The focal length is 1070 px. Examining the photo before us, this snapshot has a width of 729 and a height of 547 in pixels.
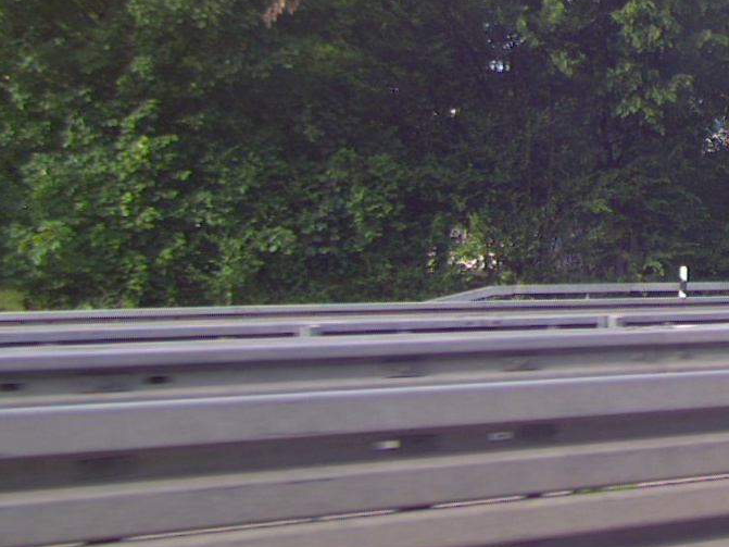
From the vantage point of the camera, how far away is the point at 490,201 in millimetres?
20523

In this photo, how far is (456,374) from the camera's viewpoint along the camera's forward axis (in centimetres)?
315

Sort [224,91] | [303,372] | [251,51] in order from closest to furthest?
[303,372] → [251,51] → [224,91]

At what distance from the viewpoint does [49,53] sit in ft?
59.8

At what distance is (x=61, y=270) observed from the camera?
18.9 m

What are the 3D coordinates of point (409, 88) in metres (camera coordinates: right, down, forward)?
(0.85, -3.28, 20.09)

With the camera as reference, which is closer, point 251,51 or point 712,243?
point 251,51

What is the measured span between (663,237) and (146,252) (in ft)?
33.1

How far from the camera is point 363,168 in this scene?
65.7 feet

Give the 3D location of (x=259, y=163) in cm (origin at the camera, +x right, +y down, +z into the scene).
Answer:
(-173, -184, 1945)

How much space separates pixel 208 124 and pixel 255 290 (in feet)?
9.71

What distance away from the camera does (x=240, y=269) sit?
63.9 feet

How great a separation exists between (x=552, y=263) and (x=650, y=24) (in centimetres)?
522

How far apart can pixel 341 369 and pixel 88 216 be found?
54.2 ft

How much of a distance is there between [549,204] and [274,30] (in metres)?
7.19

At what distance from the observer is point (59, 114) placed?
1912cm

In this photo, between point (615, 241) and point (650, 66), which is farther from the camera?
point (615, 241)

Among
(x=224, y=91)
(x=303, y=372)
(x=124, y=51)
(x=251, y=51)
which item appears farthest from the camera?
(x=124, y=51)

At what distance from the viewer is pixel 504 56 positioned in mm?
21375

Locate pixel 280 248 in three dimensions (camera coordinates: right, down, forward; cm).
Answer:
(-138, -43, 1984)

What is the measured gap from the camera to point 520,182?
2091 cm

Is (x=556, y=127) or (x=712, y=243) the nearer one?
(x=556, y=127)

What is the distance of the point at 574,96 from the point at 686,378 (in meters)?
21.4
